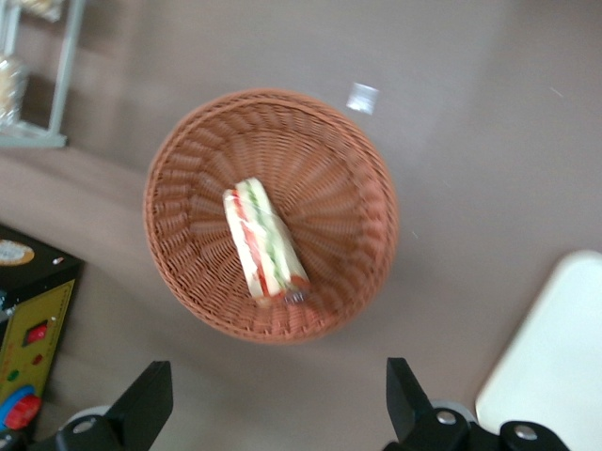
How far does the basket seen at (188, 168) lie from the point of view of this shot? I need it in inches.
around 17.3 in
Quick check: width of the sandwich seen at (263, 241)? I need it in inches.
around 2.3 in
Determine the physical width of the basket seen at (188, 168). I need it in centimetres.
around 29.3 cm
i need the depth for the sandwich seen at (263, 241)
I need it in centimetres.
around 38.0 cm
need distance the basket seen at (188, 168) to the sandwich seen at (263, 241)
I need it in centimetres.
around 14.2 cm
